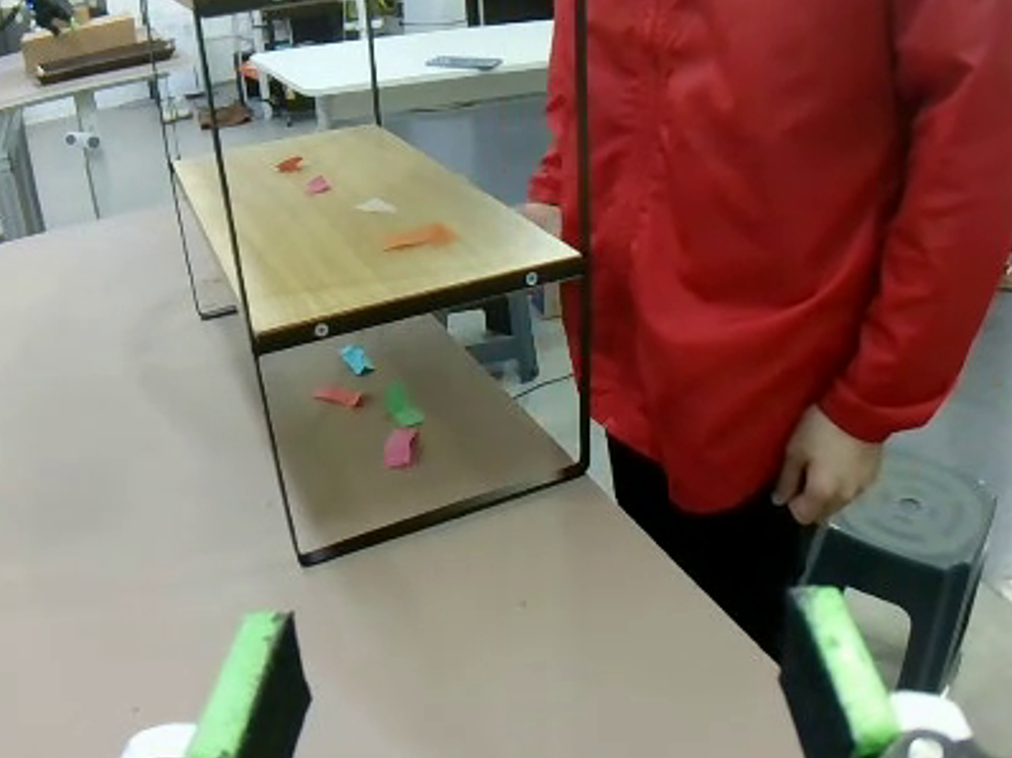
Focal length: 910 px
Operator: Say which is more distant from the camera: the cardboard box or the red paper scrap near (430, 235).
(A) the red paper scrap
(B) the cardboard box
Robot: B
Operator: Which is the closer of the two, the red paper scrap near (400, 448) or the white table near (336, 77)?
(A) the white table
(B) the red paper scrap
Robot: B
